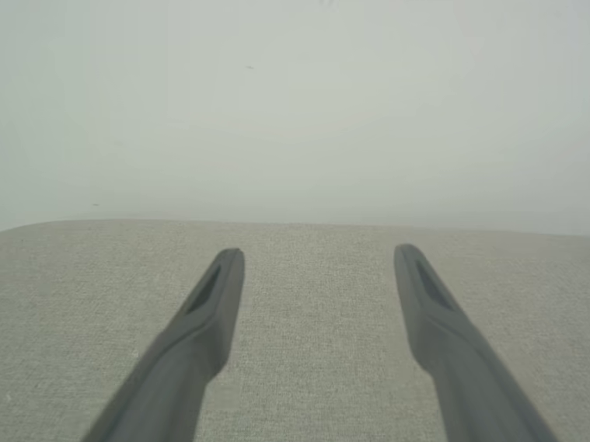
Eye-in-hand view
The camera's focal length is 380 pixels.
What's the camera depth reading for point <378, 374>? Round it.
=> About 0.26 m
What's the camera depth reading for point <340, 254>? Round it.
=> About 0.40 m
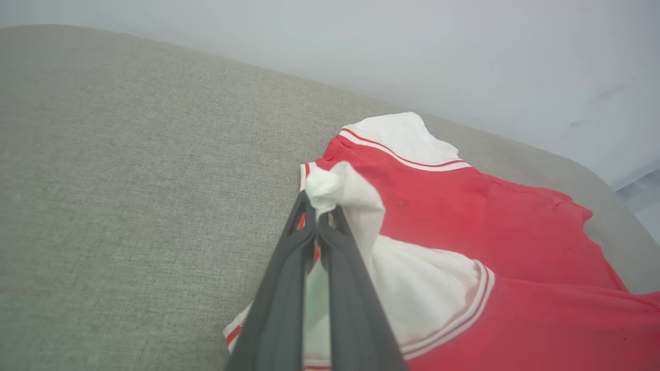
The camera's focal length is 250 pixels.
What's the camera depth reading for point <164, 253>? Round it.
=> About 0.17 m
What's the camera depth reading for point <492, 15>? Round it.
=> About 0.47 m
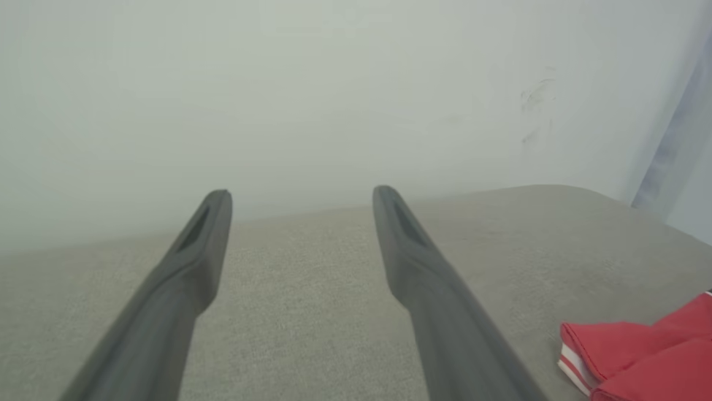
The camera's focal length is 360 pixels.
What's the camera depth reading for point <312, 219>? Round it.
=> About 0.44 m
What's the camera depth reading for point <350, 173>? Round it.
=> About 0.66 m
